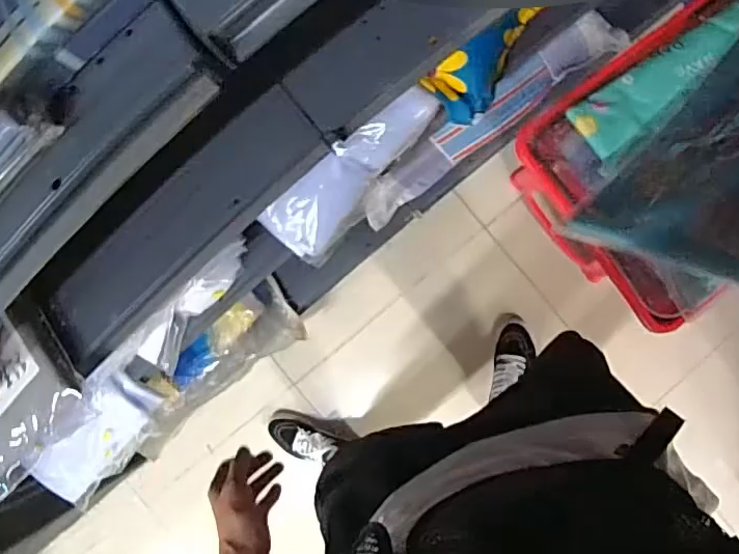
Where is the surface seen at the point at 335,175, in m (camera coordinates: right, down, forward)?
(-0.051, -0.147, 0.924)

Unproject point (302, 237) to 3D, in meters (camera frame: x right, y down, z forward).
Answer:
(-0.099, -0.057, 0.949)

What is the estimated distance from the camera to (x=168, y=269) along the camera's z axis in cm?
71.0

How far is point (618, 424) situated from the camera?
1.728ft

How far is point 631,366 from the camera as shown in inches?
52.82

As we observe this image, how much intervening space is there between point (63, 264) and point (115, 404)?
0.45 meters

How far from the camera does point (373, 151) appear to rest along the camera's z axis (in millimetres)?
917

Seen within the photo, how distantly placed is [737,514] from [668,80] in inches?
40.68

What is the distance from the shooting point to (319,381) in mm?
1540

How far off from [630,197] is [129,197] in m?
0.53

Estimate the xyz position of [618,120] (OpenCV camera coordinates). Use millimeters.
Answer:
(296, -186, 704)

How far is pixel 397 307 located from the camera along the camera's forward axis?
1500 millimetres

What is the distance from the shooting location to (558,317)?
1.41 m

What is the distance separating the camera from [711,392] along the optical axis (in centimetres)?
137.9

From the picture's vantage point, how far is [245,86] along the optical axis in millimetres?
645
